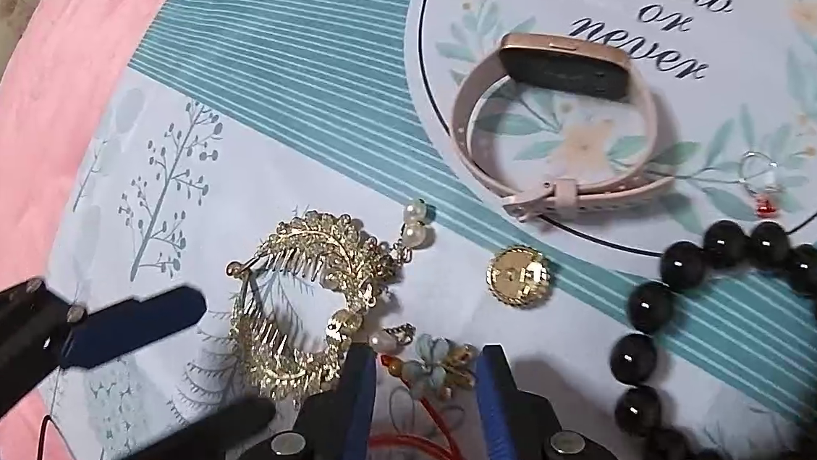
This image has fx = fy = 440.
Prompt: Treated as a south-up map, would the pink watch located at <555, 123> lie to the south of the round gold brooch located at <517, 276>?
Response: Yes

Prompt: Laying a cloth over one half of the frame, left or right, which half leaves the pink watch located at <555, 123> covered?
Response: Right

